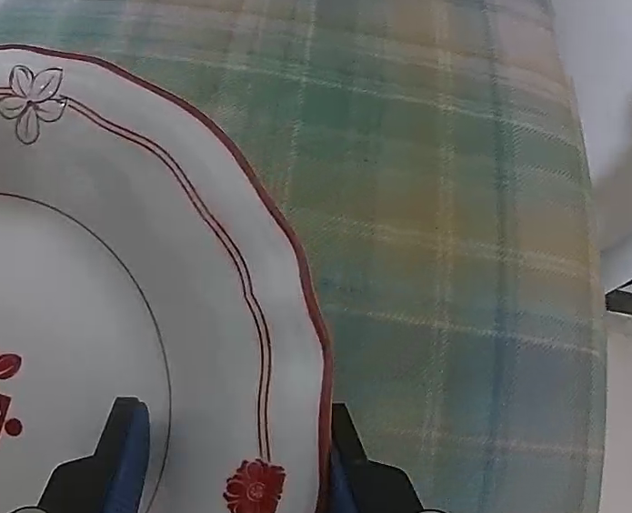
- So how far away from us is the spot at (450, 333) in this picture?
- 15.3 centimetres.
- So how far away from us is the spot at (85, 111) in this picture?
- 12.2 centimetres.
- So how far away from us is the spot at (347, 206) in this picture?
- 16.3 centimetres.
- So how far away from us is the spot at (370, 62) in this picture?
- 18.5 centimetres.
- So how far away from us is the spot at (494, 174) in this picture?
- 17.5 centimetres.
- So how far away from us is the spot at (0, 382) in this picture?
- 11.7 centimetres.
